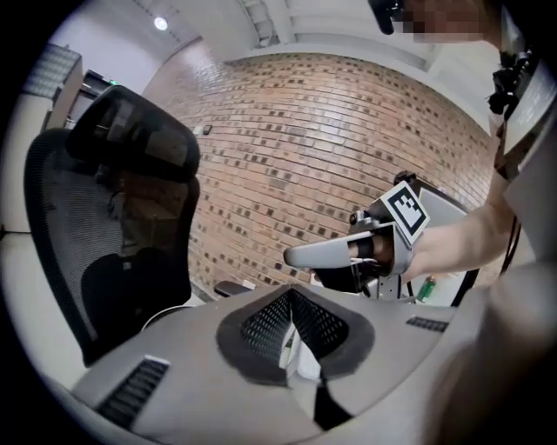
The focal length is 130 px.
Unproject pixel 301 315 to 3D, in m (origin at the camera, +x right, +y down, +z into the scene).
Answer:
(0.012, 0.074, 0.087)

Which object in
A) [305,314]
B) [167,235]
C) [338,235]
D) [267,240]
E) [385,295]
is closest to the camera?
[305,314]

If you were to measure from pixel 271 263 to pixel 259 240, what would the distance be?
0.163 m

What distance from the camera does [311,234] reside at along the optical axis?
73.7 cm

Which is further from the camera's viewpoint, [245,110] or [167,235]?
[245,110]

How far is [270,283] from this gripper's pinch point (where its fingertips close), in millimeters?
781

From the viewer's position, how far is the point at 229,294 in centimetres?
41.9

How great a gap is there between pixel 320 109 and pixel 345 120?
0.181 m

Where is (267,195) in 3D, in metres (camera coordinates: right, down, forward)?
(-0.114, -0.140, 0.792)

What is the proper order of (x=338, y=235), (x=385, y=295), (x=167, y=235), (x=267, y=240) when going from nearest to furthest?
(x=385, y=295) < (x=167, y=235) < (x=338, y=235) < (x=267, y=240)

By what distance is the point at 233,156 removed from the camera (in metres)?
0.847

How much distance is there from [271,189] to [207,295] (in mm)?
984

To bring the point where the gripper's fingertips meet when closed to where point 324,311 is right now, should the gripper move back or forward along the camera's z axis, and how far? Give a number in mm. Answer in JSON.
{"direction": "back", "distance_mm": 44}

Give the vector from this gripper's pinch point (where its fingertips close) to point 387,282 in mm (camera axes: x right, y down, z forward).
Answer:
(119, 27, 21)

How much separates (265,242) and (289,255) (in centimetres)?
68.3

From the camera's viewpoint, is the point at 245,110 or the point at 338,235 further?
the point at 245,110

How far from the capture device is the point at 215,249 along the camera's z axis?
882mm

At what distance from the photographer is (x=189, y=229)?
415 mm

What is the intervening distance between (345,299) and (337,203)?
69.1 centimetres

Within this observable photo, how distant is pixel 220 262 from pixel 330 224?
2.613 ft

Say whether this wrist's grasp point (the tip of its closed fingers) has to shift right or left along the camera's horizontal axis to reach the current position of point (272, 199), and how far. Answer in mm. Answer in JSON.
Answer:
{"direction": "left", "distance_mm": 89}

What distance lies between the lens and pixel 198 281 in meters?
0.924

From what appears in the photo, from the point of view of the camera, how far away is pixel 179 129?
0.261 m

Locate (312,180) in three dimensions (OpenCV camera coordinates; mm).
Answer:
(148, -221, 732)

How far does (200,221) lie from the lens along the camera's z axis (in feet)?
2.994

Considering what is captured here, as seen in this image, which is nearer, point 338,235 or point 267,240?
point 338,235

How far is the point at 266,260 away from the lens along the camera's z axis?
0.796 m
